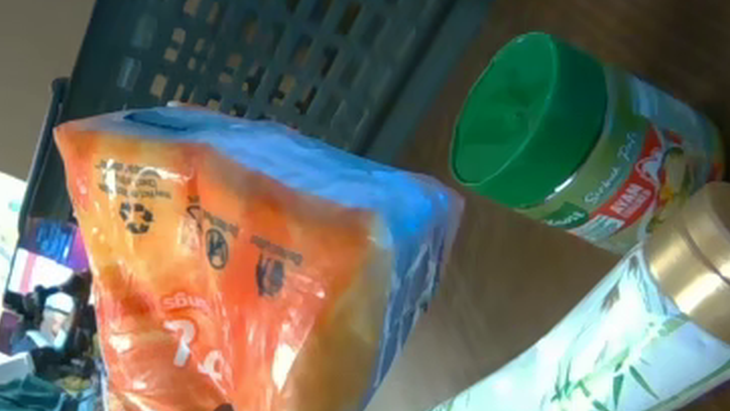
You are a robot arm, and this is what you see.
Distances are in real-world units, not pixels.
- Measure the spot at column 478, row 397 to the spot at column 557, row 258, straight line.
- About 0.087 meters.
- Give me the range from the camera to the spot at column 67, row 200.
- About 0.544 meters.
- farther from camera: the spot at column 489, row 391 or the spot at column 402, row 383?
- The spot at column 402, row 383.
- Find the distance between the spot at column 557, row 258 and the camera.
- About 0.346 meters.
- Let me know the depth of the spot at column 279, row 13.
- About 0.497 meters.
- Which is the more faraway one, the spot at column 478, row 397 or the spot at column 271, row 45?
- The spot at column 271, row 45.
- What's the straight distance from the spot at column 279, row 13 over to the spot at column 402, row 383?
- About 0.286 meters.
